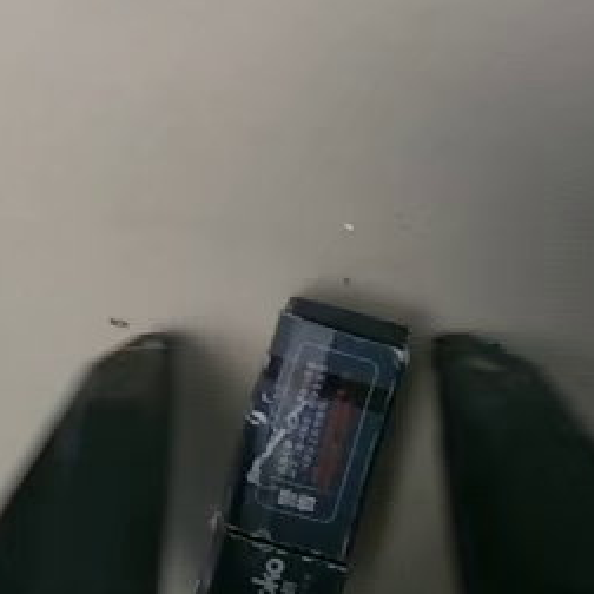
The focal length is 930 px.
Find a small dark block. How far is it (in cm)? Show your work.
Position in the image: (307, 479)
Edge pixels: (238, 465), (361, 499)
Span in pixels = √((361 − 238)² + (499 − 465)²) = 128 px
True span ≈ 1.5 cm
Distance from the camera = focal length × true span ÷ span in pixels = 930 × 1.5 ÷ 128 = 10.9 cm
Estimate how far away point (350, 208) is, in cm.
12.0
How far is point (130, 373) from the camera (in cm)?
10.6
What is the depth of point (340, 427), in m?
0.111
